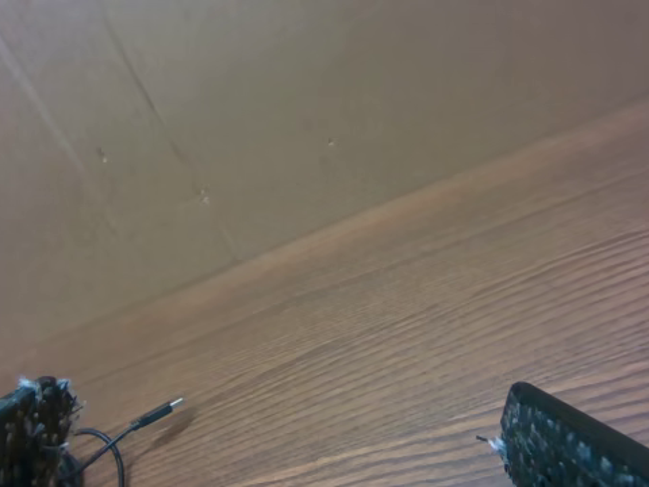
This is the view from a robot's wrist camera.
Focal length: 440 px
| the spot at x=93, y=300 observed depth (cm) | 66.7 |
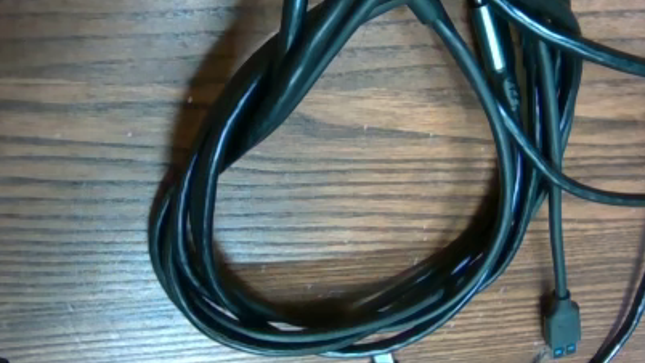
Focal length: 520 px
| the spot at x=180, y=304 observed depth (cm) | 15.9 |
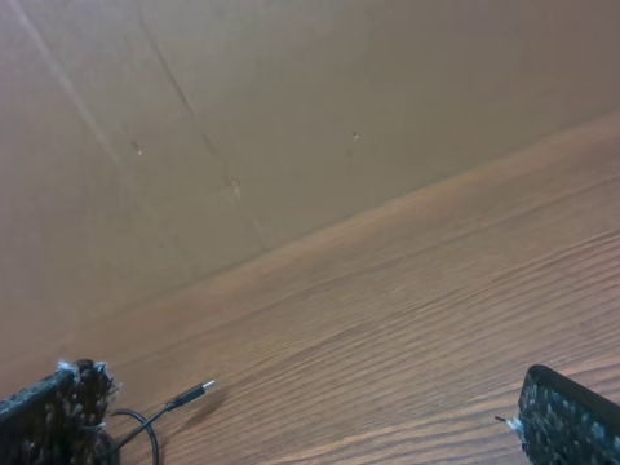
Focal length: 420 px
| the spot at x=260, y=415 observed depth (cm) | 36.5 |
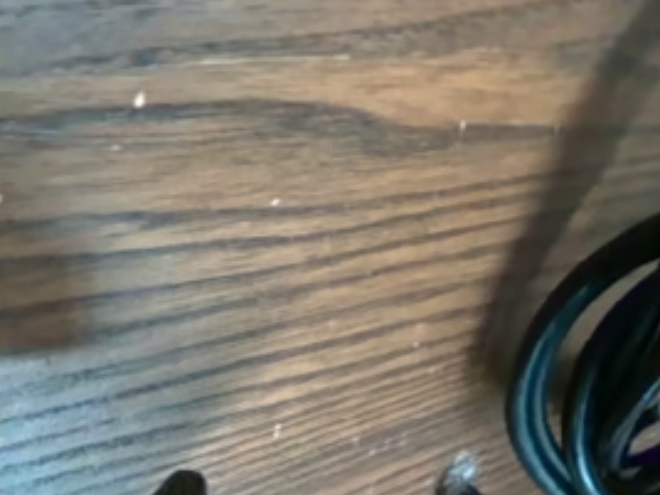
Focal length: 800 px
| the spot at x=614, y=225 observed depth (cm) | 16.8 |
